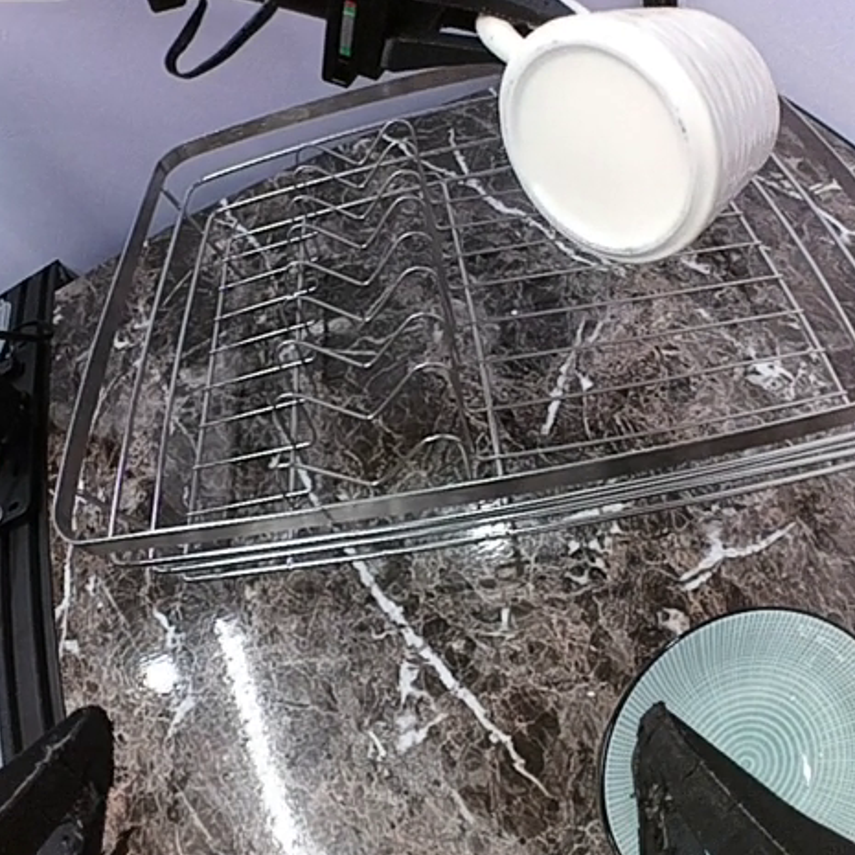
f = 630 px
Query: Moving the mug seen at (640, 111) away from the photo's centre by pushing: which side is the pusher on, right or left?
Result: left
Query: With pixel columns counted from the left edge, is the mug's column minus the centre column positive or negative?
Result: positive
